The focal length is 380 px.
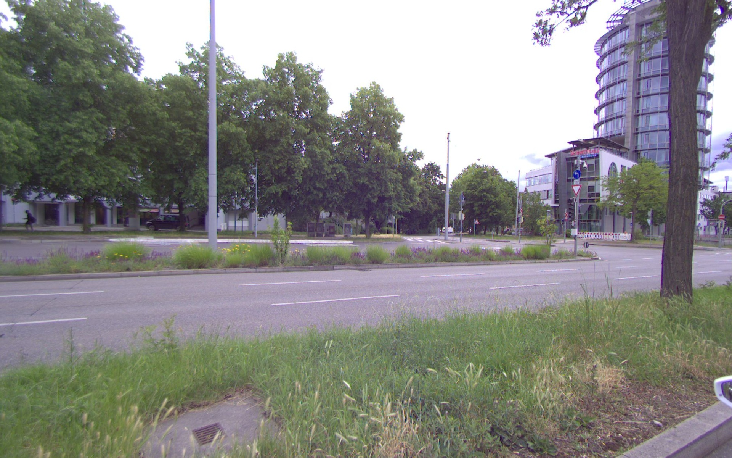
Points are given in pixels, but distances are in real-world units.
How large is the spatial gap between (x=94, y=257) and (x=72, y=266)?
63 cm

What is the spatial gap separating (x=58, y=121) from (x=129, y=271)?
1815 cm

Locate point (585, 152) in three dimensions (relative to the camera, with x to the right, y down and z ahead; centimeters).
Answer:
(3717, -1308, 6436)

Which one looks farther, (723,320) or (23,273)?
(23,273)

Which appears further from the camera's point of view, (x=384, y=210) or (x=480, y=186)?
(x=480, y=186)

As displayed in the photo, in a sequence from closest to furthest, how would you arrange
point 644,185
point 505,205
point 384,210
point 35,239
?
point 35,239, point 384,210, point 644,185, point 505,205

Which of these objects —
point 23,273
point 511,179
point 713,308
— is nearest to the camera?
point 713,308

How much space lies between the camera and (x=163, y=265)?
42.2 feet

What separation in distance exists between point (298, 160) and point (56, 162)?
49.9 feet

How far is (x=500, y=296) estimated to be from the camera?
8323 millimetres

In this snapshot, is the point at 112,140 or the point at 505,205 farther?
the point at 505,205

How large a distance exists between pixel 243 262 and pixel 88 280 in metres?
4.74

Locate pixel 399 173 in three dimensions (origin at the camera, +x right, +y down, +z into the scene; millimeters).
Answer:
(2910, -5364, 35739)

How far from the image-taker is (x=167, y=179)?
1192 inches

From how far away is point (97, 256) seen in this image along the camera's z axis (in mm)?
12112

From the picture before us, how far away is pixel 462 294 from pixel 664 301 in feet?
12.0

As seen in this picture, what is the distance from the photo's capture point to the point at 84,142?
23.2 m

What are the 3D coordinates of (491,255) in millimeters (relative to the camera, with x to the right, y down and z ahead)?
(6407, 1167, 19583)

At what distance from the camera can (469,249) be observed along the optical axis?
19429 millimetres

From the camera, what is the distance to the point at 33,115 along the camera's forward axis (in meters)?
22.5

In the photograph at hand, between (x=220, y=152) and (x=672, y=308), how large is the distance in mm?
30022

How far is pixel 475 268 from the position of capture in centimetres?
1503

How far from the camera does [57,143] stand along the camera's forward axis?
73.6 feet
